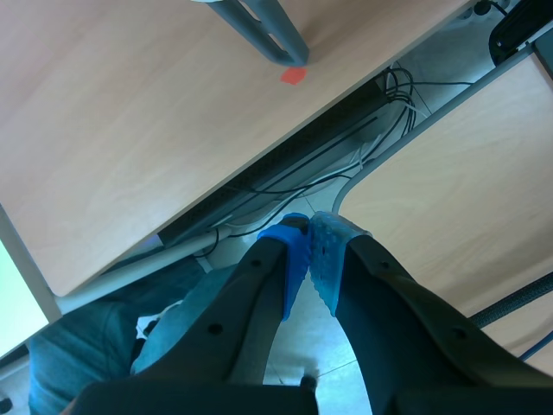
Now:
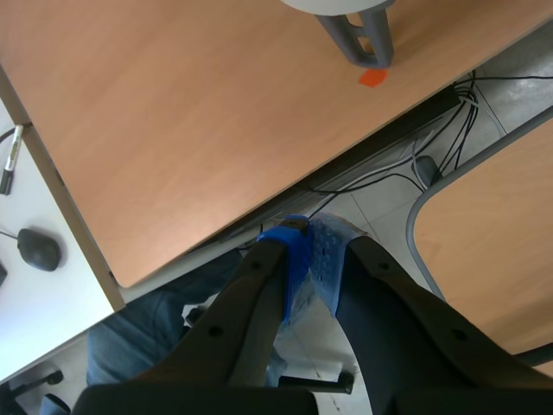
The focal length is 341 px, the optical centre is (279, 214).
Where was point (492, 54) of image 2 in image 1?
[399, 53]
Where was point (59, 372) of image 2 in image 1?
[7, 400]
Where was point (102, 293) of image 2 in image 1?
[36, 305]
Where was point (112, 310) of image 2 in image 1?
[47, 323]
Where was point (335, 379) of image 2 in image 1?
[298, 384]
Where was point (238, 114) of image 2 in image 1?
[168, 114]
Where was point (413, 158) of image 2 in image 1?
[360, 163]
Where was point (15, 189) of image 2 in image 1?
out of view
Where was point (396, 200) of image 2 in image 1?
hidden
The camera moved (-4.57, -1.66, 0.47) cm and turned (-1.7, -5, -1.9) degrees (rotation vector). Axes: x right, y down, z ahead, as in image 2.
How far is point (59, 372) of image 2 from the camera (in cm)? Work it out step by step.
Same point in image 1: (7, 400)
Lens distortion: small
With the camera's turn undone = (7, 400) rotated by (1.7, 5, 1.9) degrees = (51, 368)
Shift in x = 51 - 59 = -8 px, too small to triangulate
Estimated depth ≈ 173.9 cm
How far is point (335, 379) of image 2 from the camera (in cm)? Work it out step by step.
Same point in image 1: (298, 384)
Lens distortion: small
With the camera's turn undone = (298, 384) rotated by (1.7, 5, 1.9) degrees = (322, 374)
Shift in x = 322 - 335 = -13 px
Pixels from centre = 322 - 279 = 43 px
Depth = (focal length × move right - pixels from centre × move ahead) / shift = (341 × (-4.57) - 43 × 0.47) / (-13) = (-1558.37 - 20.21) / (-13) = -1578.58 / (-13) = 121.4 cm
